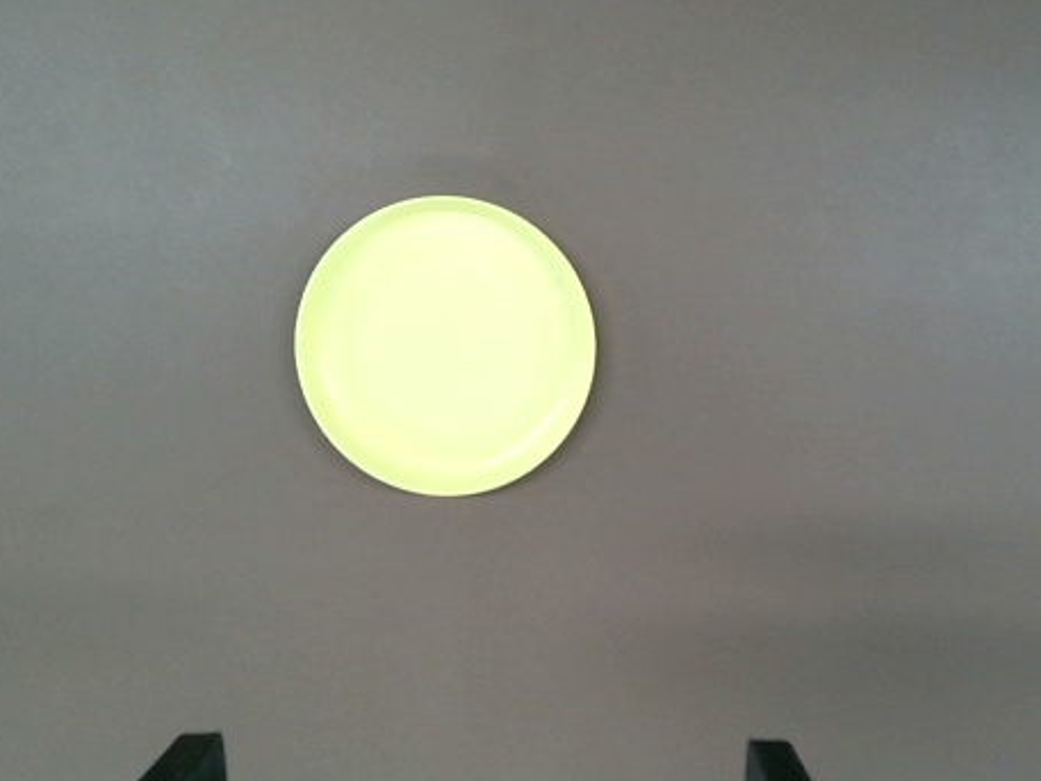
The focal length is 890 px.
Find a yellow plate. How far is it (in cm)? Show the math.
Location: (445, 322)
Endpoints: (339, 239), (552, 451)
Span in pixels = sqrt((552 - 339)^2 + (451 - 239)^2) = 301 px
True span: about 18.5 cm
Distance from the camera = focal length * true span / span in pixels = 890 * 18.5 / 301 = 54.7 cm
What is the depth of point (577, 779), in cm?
60.8
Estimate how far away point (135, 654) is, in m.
0.586
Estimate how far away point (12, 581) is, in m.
0.576
